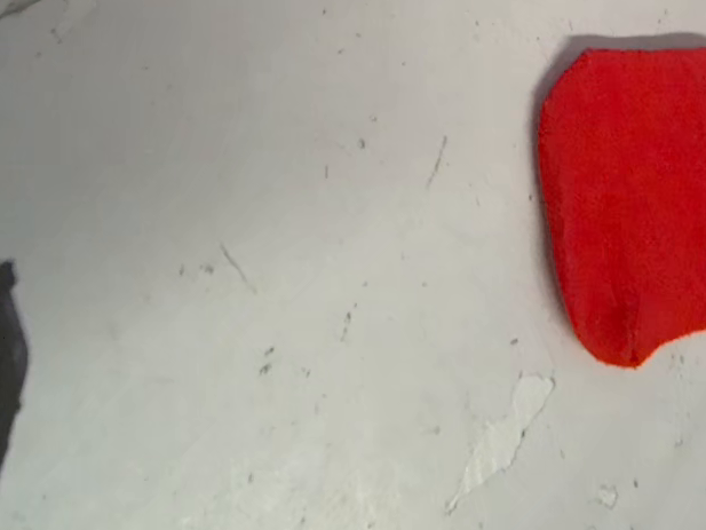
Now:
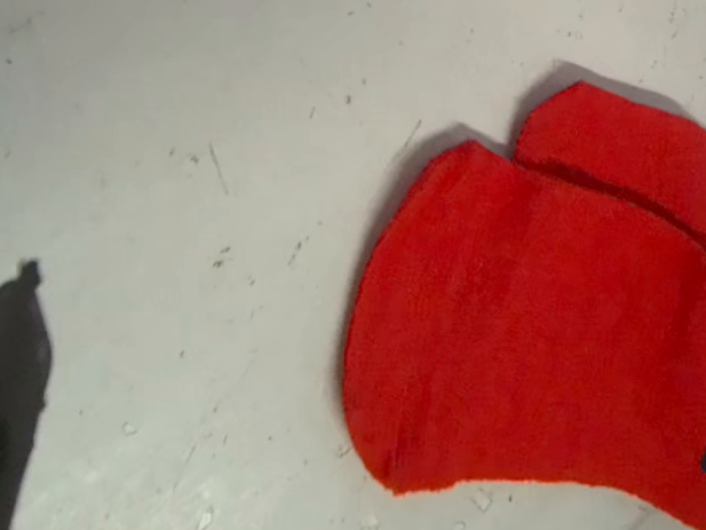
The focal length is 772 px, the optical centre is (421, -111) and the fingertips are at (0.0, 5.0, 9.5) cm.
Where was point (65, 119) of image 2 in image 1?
[51, 280]
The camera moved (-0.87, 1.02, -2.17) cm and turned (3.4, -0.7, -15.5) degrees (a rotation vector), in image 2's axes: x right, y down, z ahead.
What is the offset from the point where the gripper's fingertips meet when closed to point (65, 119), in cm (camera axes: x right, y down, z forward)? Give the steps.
Same point in image 1: (51, 280)
Lens distortion: small
With the camera's turn undone = (51, 280) rotated by (-3.4, 0.7, 15.5) degrees = (-47, 220)
Parallax in x = -47 - 65 = -112 px
Pixels from centre = -47 - 421 = -468 px
Depth = (focal length × move right - pixels from centre × move ahead) / parallax = (772 × (-0.87) - (-468) × (-2.17)) / (-112) = (-671.64 - 1015.56) / (-112) = -1687.2 / (-112) = 15.1 cm
Right of the camera ≈ -7.0 cm
Down from the camera ≈ 4.2 cm
Offset = (right, down, depth) - fingertips = (-7.0, 4.2, 15.1) - (0.0, 5.0, 9.5) = (-7.0, -0.8, 5.6) cm
Between the fingers? no
